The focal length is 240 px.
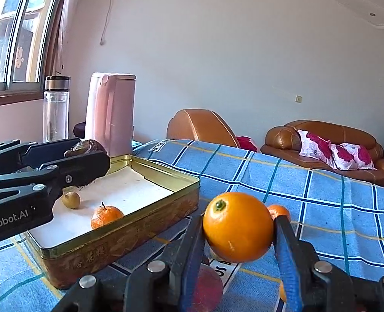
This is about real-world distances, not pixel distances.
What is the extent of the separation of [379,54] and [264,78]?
2.36m

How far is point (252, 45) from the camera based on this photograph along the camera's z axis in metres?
2.53

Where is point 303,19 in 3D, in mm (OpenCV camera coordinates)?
(1394, -1880, 2491)

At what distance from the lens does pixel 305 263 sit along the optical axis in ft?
0.24

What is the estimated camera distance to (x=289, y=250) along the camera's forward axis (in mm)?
81

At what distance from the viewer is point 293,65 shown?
2654 millimetres

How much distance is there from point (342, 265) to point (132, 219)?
0.916 ft

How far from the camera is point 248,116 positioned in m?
2.76

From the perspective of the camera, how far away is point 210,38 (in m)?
2.46

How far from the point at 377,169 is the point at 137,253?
3.24 metres

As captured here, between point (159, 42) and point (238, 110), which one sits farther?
point (238, 110)

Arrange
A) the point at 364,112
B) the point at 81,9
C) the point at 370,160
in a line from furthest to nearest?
the point at 364,112, the point at 370,160, the point at 81,9

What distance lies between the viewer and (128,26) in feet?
7.54

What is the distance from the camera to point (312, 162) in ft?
6.90

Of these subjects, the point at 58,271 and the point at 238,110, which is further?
the point at 238,110

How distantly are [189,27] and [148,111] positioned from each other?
106.2 centimetres

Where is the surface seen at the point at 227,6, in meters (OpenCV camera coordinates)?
(0.345, -1.790, 2.361)
